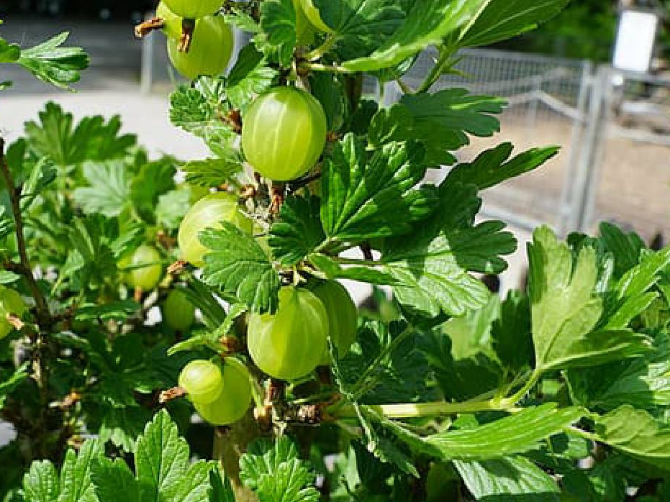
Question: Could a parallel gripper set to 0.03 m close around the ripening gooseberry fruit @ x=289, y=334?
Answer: yes

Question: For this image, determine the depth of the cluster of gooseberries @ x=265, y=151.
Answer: 26.4 cm

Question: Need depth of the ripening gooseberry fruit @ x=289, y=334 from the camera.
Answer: 26.9 cm

